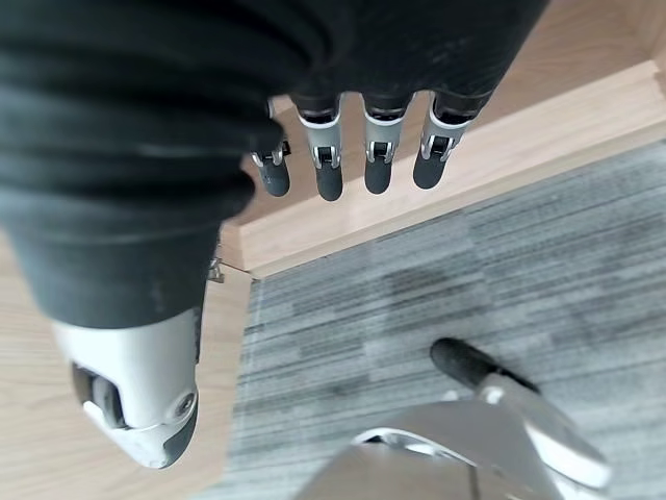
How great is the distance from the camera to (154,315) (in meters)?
0.068

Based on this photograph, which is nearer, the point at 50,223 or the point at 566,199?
the point at 50,223

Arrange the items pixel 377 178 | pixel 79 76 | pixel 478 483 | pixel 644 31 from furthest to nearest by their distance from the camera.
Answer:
pixel 644 31, pixel 377 178, pixel 478 483, pixel 79 76

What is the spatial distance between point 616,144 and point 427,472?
2.029ft

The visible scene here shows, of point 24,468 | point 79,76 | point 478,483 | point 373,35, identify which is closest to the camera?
point 79,76

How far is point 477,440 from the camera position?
0.182m

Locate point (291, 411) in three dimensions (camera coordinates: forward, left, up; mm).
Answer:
(676, 53, -302)

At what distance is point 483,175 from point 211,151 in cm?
60.9

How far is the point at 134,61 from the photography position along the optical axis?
0.044 meters

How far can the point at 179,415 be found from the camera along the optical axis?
90 millimetres

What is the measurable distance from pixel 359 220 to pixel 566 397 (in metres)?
0.443

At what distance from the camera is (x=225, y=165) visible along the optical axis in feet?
0.203

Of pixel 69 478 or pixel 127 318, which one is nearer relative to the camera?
pixel 127 318

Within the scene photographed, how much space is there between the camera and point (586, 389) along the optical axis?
497 mm

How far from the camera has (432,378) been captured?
58.4cm

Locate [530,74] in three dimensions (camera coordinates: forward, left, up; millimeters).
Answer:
(566, -367, 330)

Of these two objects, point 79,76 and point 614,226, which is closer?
point 79,76

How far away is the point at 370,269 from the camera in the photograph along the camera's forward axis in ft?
2.212

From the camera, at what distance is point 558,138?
532mm

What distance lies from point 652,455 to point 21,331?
32.38 inches

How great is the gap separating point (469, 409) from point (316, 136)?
0.205m

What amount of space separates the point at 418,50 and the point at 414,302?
23.33 inches

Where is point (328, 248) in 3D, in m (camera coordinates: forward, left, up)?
(0.691, -0.022, 0.036)
